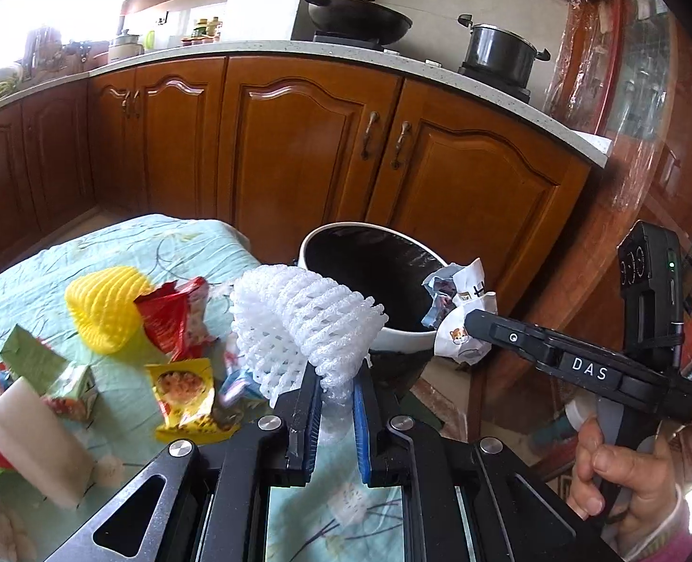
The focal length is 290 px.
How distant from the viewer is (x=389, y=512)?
0.16m

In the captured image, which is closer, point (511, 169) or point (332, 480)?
point (332, 480)

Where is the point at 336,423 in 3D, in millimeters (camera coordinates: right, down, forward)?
(-4, 60, 114)

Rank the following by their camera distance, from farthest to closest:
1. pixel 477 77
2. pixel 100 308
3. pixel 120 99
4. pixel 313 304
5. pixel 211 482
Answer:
pixel 120 99 → pixel 477 77 → pixel 100 308 → pixel 313 304 → pixel 211 482

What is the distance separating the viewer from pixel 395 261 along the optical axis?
42.6 centimetres

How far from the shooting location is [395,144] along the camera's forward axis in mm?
579

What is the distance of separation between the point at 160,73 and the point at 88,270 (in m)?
0.80

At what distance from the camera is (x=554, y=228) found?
0.54 m

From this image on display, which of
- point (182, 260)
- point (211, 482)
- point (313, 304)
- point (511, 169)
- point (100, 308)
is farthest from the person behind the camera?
point (511, 169)

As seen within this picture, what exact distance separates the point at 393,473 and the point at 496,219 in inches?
25.68

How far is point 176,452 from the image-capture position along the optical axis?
5.9 cm

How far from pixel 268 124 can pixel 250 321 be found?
0.67 meters

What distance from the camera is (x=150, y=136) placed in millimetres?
764

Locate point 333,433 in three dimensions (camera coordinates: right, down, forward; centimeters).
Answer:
(-0.5, 6.7, 11.8)

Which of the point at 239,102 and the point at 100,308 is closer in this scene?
the point at 100,308

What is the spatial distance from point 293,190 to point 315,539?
2.377 ft

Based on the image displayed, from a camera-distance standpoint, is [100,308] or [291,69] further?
[291,69]

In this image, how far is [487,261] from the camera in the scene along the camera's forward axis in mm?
654

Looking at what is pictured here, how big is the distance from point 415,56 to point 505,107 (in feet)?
2.19

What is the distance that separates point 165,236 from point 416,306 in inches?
14.49

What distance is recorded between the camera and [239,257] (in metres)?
0.33

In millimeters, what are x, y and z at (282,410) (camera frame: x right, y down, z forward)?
(-20, 41, 85)

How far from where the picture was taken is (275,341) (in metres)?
0.13
